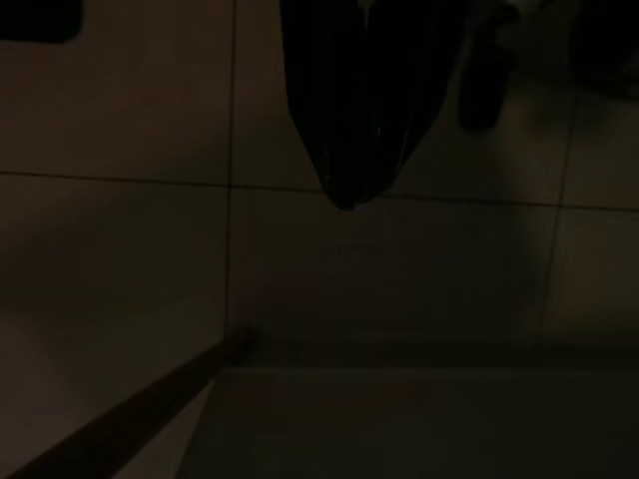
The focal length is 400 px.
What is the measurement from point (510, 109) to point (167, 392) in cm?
65.4

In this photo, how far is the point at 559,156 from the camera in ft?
2.207

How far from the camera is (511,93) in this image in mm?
645

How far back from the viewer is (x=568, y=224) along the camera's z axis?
69.8 cm

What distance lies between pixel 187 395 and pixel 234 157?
372 millimetres

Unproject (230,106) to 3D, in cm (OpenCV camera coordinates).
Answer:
(-13.9, -22.2, 61.8)

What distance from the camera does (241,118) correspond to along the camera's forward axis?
0.623m

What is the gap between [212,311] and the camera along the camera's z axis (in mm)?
674

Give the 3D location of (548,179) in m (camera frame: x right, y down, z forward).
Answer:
(0.399, -0.119, 0.679)

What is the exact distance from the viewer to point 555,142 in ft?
2.190

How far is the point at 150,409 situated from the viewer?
0.353m

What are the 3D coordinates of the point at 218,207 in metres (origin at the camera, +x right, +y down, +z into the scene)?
(-0.164, -0.066, 0.645)

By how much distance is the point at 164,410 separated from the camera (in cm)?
36.5

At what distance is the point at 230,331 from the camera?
683 millimetres
